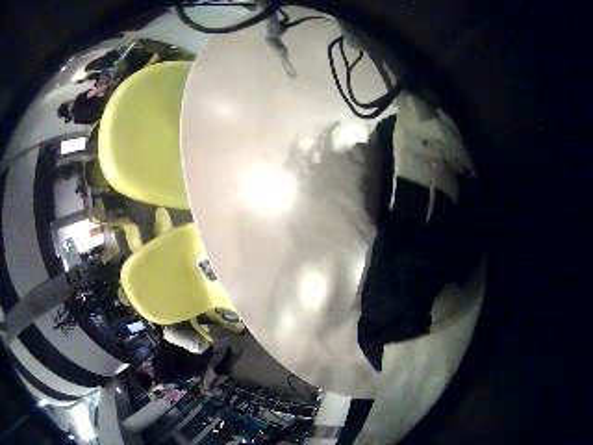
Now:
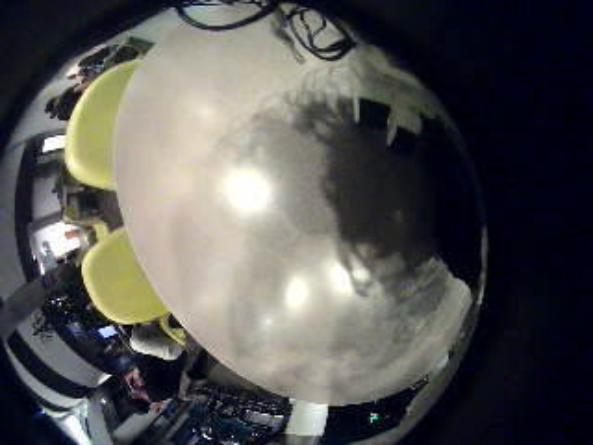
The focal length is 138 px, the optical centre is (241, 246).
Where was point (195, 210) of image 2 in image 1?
[302, 261]
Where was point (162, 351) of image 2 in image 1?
[189, 344]
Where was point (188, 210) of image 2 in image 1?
[294, 260]
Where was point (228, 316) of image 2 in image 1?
[307, 329]
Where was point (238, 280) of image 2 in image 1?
[324, 308]
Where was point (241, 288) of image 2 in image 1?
[325, 312]
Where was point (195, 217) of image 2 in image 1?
[300, 266]
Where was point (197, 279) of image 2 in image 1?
[288, 305]
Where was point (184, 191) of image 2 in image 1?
[293, 246]
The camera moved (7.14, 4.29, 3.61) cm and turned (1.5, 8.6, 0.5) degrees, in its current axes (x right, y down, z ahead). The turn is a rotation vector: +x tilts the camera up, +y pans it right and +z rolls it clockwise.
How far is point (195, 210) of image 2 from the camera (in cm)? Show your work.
Same point in image 1: (302, 261)
Lens distortion: small
Corrected for the turn = (302, 261) rotated by (-1.5, -8.6, -0.5) degrees = (279, 263)
Shift in x = 279 - 195 = 84 px
Pixels from centre = 279 - 241 = 38 px
Depth = (focal length * move right - pixels from centre * move ahead) / shift = (138 * 7.14 - 38 * 3.61) / 84 = (985.32 - 137.18) / 84 = 848.14 / 84 = 10.1 cm
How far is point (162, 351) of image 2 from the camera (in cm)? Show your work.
Same point in image 1: (189, 344)
Lens distortion: too large to triangulate
Depth ≈ 86.6 cm
